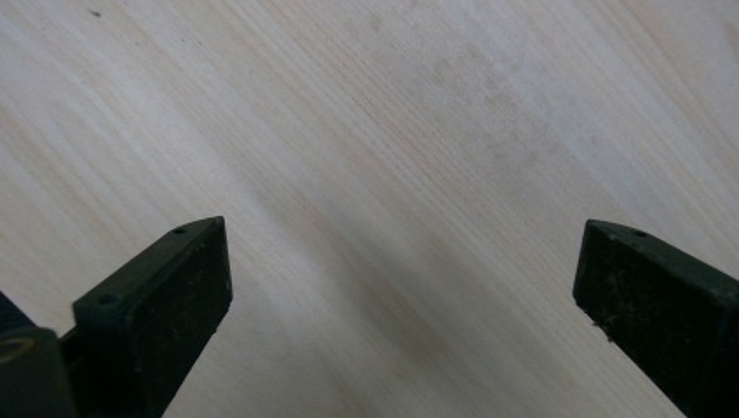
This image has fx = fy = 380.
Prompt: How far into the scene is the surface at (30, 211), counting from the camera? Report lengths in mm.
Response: Around 140 millimetres.

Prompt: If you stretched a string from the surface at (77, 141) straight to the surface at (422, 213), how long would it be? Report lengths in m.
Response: Just about 0.13 metres.

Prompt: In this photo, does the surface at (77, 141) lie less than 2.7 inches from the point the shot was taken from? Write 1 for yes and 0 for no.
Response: 0

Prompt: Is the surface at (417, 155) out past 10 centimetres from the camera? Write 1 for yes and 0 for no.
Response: 1

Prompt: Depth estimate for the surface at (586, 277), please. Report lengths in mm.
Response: About 87 millimetres.

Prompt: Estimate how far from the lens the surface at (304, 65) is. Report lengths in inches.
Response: I'd say 5 inches.

